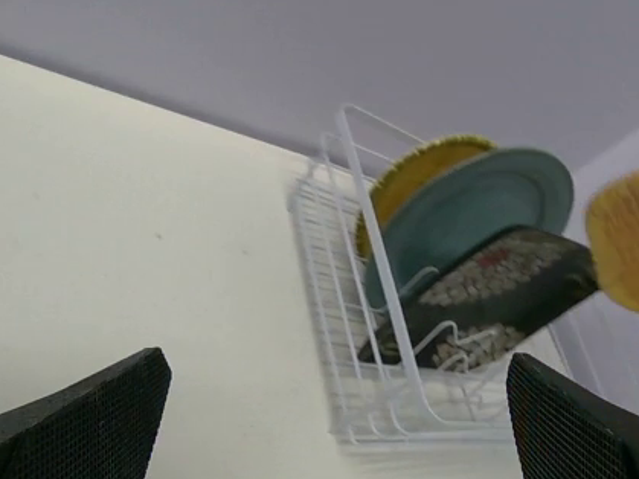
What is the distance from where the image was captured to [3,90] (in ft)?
1.51

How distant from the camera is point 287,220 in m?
0.60

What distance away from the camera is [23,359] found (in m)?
0.36

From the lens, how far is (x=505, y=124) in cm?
74.6

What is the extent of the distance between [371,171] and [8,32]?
41.0 cm

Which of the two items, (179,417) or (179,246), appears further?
(179,246)

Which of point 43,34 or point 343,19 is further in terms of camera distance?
point 343,19

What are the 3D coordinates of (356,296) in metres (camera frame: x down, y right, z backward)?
(0.058, 0.037, -0.601)

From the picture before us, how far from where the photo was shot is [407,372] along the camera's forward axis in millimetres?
432

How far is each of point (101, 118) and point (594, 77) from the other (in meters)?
0.55

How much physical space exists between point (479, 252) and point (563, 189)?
0.472 feet

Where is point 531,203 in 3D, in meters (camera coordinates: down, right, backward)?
(-0.034, 0.200, -0.555)

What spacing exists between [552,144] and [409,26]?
34.3cm

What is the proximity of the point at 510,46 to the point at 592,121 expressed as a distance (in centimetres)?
23.4

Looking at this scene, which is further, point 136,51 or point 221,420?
point 136,51

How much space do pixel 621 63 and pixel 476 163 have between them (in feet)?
1.11

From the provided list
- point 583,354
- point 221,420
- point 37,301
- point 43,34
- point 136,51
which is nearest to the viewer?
point 37,301

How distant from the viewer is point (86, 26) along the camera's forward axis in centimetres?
48.4

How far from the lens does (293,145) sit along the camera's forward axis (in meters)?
0.67

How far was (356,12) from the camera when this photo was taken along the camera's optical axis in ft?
1.78

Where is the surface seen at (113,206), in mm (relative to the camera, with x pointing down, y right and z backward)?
(-24, -156, -467)

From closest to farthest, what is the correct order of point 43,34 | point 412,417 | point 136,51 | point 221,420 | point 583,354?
1. point 221,420
2. point 43,34
3. point 136,51
4. point 412,417
5. point 583,354

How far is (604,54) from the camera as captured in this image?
678mm
